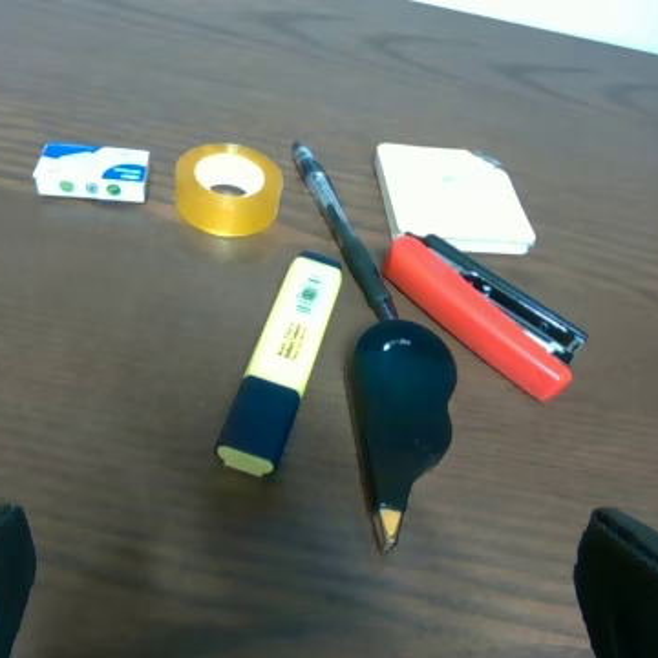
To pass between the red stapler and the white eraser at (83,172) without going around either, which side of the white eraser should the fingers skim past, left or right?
right
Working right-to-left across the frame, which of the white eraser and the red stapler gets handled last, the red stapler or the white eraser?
the white eraser
